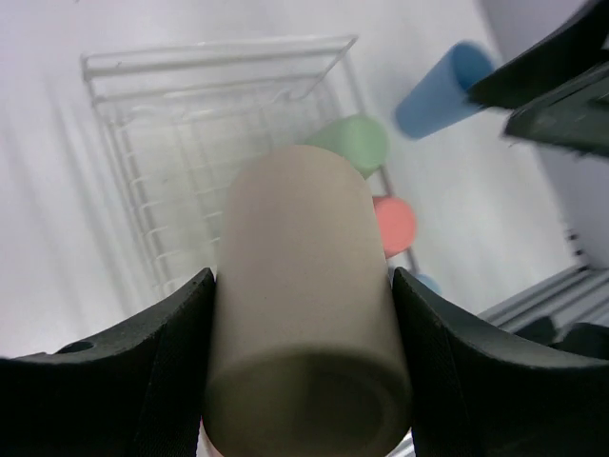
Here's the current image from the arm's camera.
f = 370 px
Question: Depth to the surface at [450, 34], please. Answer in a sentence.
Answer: In this image, the depth of the surface at [450, 34] is roughly 634 millimeters.

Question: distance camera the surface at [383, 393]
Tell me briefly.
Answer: The scene depth at the surface at [383, 393] is 99 millimeters.

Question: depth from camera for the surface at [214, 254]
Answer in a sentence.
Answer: Looking through the camera, the surface at [214, 254] is about 415 millimeters away.

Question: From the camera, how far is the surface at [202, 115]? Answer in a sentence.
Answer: From the look of it, the surface at [202, 115] is 440 millimeters from the camera.

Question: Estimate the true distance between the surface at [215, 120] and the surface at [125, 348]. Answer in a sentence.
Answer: A string stretched from the surface at [215, 120] to the surface at [125, 348] would measure 408 millimeters.

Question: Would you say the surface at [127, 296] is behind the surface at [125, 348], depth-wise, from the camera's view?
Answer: Yep

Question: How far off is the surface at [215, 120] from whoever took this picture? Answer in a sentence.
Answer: The distance from the camera to the surface at [215, 120] is 445 millimeters.

